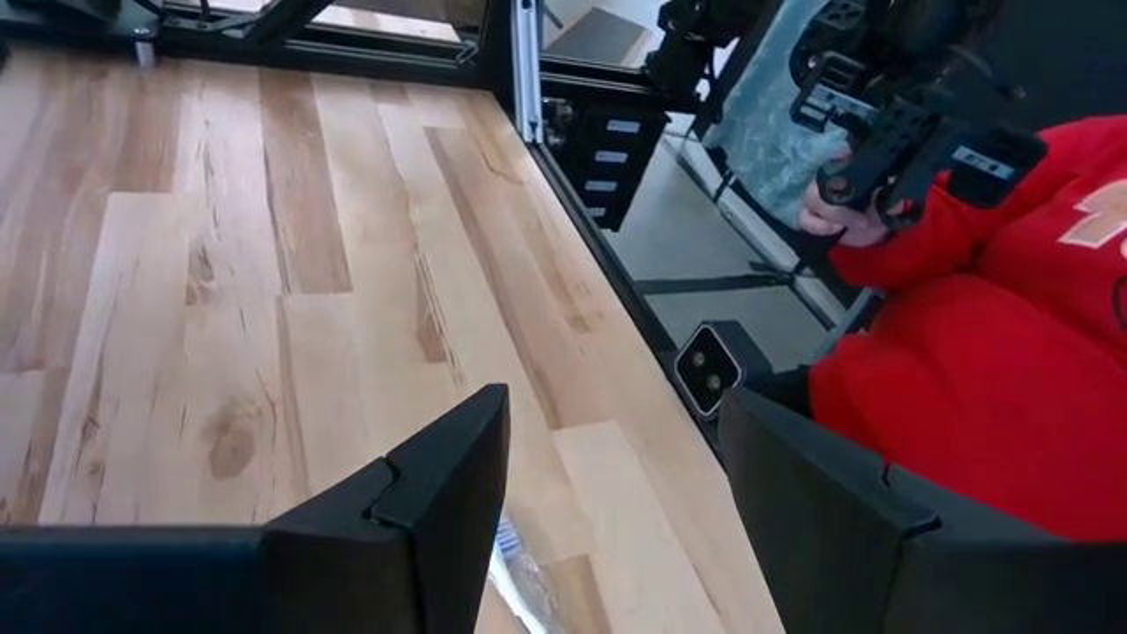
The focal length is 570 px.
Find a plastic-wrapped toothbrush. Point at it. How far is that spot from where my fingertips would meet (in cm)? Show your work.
Where the fingertips would meet: at (620, 421), depth: about 11.0 cm
Plastic-wrapped toothbrush: at (515, 571), depth: about 25.6 cm
Forward = object depth - fingertip depth = 25.6 - 11.0 = 14.6 cm
Right of the fingertips: about -3.4 cm
Down from the fingertips: about 9.3 cm
Distance = sqrt(forward^2 + right^2 + down^2) = sqrt(14.6^2 + (-3.4)^2 + 9.3^2) = 17.6 cm
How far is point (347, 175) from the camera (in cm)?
43.8
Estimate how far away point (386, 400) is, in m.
0.304
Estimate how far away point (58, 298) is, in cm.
29.1
